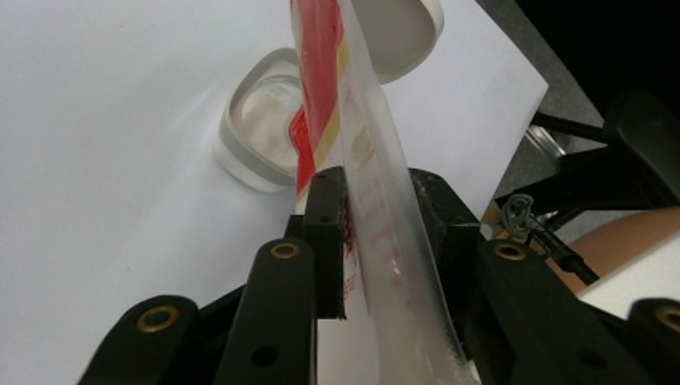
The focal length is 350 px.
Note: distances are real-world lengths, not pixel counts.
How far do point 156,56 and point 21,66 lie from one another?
0.285 ft

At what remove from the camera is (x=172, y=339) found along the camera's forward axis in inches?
2.19

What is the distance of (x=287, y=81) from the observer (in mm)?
239

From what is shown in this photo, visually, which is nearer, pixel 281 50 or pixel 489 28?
pixel 281 50

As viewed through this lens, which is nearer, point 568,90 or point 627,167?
point 627,167

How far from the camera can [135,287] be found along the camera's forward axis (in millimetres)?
260

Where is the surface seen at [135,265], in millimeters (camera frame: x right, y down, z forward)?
(-155, 55, 261)

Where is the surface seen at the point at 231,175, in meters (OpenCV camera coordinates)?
(-0.092, -0.015, 0.295)

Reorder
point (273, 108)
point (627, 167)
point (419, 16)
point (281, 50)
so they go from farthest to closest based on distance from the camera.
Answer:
point (627, 167) > point (273, 108) > point (281, 50) > point (419, 16)

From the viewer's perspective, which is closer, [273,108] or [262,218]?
[273,108]

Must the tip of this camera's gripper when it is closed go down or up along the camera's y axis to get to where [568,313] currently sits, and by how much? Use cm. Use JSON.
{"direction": "down", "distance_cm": 1.9}

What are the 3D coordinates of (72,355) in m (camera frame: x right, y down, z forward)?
(-0.187, 0.114, 0.242)

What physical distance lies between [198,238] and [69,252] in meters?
0.086

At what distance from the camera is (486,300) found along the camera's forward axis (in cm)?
7.3

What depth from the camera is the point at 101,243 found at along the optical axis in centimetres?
25.4

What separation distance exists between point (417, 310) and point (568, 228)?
5.749 feet

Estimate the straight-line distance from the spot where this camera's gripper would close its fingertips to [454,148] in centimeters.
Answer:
31.0

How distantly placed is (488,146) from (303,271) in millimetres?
397

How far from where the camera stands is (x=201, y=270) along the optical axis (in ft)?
0.915

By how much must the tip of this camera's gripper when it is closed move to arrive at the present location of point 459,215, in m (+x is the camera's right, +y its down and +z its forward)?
(0.018, 0.003, -0.031)

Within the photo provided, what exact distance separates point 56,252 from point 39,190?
4.6cm

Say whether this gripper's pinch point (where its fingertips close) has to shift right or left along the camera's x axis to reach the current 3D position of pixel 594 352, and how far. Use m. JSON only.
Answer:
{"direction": "right", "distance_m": 0.028}

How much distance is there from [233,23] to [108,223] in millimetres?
197

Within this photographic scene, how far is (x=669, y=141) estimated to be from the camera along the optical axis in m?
0.391

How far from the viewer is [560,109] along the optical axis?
1517mm

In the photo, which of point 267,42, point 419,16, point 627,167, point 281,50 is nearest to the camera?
point 419,16

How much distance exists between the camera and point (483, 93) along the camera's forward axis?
1.368ft
